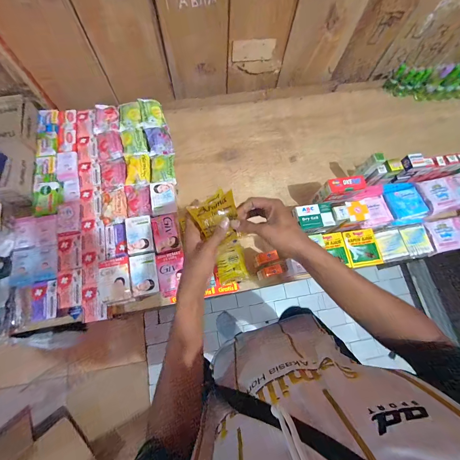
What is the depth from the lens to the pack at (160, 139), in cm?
68.8
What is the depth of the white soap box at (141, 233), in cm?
59.4
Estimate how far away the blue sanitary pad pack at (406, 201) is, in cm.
64.8
